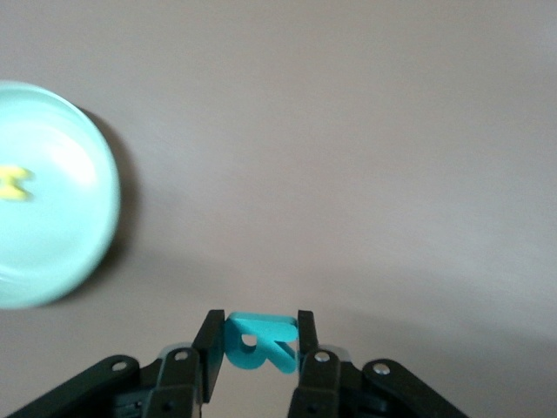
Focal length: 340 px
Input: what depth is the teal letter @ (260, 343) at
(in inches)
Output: Around 5.6 in
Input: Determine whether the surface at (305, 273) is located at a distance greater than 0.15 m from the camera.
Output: Yep
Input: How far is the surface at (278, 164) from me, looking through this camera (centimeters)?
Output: Around 31.6 cm
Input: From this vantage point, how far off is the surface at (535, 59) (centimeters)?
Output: Around 31.2 cm
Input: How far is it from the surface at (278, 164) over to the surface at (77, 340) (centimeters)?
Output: Around 25.4 cm
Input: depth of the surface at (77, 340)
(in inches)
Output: Around 12.5 in
